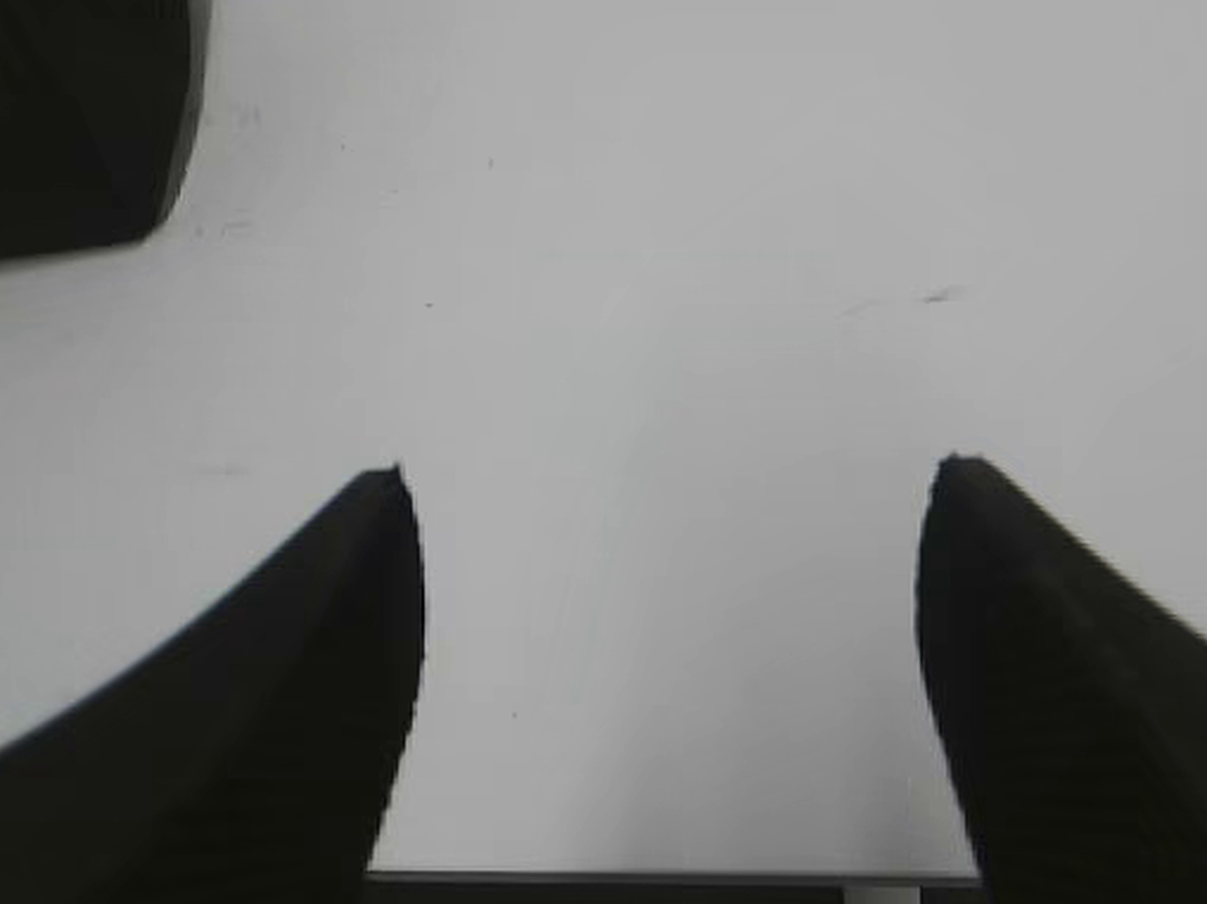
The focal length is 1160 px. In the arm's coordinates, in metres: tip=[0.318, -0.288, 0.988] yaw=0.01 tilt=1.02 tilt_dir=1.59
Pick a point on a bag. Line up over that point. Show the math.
Bag: at (41, 29)
Going straight down, the gripper lands at: (685, 890)
Offset right in the picture ~ -0.190 m
Offset up in the picture ~ 0.229 m
Picture right, in the arm's axes = (cos(yaw), sin(yaw)) = (cos(0.01), sin(0.01)) = (1.000, 0.010)
Picture up, in the arm's axes = (-sin(yaw), cos(yaw)) = (-0.010, 1.000)
Move = offset right * picture right + offset up * picture up = -0.190 * (1.000, 0.010) + 0.229 * (-0.010, 1.000) = (-0.192, 0.227) m
Goal = tip + move = (0.318, -0.288) + (-0.192, 0.227) = (0.126, -0.061) m
Length of the move = sqrt((-0.192)**2 + 0.227**2) = 0.297 m
Already lined up (within 0.02 m)? 0.297 >= 0.02, so no
